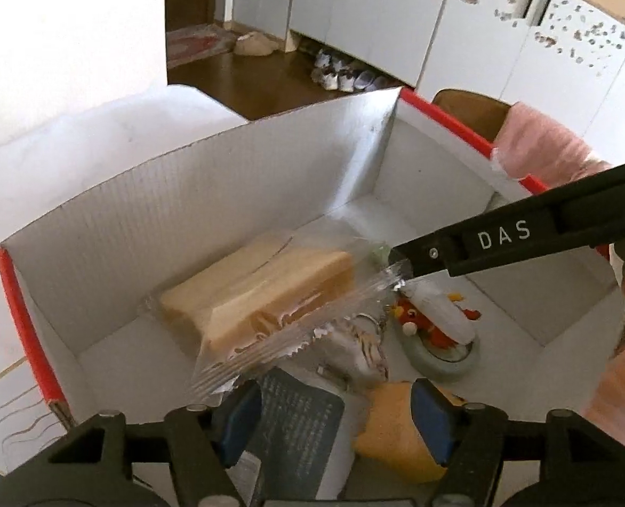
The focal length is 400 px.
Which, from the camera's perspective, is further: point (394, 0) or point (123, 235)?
point (394, 0)

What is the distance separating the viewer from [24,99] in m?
0.808

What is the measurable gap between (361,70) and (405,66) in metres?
0.356

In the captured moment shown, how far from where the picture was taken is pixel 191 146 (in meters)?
0.189

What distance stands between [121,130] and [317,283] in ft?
1.037

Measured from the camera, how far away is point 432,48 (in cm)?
162.5

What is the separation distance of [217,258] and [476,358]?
17.9 cm

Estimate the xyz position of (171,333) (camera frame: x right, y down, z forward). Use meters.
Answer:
(-0.087, 0.048, 0.231)

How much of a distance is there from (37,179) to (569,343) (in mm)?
457

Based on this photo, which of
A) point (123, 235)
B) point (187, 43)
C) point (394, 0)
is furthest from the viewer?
point (187, 43)

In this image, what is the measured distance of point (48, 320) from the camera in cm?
17.9

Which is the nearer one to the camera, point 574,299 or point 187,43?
point 574,299

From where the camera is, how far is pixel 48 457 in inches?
2.52

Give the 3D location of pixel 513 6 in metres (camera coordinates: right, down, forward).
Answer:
(0.785, -1.032, 1.242)

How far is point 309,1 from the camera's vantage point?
6.520 feet

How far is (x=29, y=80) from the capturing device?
2.572ft

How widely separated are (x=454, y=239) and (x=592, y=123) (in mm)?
1607

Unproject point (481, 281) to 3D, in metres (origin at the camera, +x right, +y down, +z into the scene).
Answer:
(0.127, 0.019, 0.282)

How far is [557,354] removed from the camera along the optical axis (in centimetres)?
21.2

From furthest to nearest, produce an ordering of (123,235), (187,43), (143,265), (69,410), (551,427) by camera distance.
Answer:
1. (187,43)
2. (143,265)
3. (123,235)
4. (69,410)
5. (551,427)

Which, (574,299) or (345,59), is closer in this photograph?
(574,299)

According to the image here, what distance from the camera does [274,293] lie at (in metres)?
0.175

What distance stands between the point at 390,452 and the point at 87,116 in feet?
1.465
